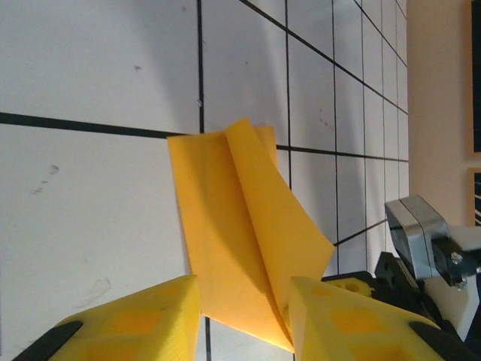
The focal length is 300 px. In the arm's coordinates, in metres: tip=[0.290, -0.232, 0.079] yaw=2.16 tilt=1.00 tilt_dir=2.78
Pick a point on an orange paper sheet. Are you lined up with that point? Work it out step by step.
Orange paper sheet: at (252, 238)
Where the gripper would land, going straight down: (124, 260)
Gap right in the image ≈ 0.094 m
Gap up in the image ≈ 0.001 m
Image right, in the arm's axes = (cos(yaw), sin(yaw)) = (cos(2.16), sin(2.16)) = (-0.556, 0.831)
Image up, in the arm's axes = (-sin(yaw), cos(yaw)) = (-0.831, -0.556)
Move = gap right · image right + gap up · image up = 0.094 · (-0.556, 0.831) + 0.001 · (-0.831, -0.556) = (-0.053, 0.078) m
Target = tip + move = (0.290, -0.232) + (-0.053, 0.078) = (0.237, -0.154) m
Distance to move = √((-0.053)² + 0.078²) = 0.094 m
Lined up (within 0.02 m)? 0.094 ≥ 0.02, so no
